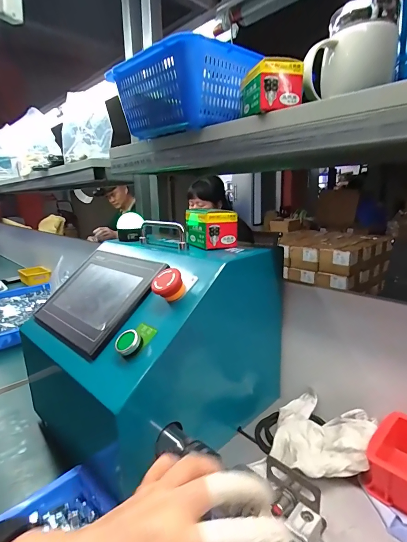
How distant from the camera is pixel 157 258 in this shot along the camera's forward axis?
46.0 cm

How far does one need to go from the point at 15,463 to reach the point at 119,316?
0.936 feet

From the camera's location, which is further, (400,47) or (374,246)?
(374,246)

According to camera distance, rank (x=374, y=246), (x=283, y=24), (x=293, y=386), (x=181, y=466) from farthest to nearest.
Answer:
(x=374, y=246) > (x=283, y=24) > (x=293, y=386) > (x=181, y=466)

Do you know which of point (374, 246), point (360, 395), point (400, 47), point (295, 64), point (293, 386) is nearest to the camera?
point (400, 47)

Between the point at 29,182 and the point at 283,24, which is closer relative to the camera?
the point at 283,24

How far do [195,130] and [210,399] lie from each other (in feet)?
1.349

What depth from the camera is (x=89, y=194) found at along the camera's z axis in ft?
4.742

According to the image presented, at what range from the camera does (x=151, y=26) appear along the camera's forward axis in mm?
673

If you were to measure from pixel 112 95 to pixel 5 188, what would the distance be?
2.046 feet

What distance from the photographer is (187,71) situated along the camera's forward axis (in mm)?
398

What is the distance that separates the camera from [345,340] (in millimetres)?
448

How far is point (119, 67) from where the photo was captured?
0.453 meters

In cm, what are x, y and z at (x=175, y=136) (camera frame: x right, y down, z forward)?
(-4.3, -20.4, 47.9)

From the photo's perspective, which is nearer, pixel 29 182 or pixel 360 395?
pixel 360 395

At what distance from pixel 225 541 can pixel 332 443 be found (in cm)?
24.5

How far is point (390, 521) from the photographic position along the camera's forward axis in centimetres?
32.7

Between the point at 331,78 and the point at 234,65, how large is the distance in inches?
4.99

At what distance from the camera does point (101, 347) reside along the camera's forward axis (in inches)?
14.68

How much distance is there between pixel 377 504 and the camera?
1.129 feet

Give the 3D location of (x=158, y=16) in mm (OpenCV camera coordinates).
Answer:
(-96, -546, 680)

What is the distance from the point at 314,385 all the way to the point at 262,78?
0.426m

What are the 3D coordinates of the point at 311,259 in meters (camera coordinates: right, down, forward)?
(0.713, -0.074, 2.089)
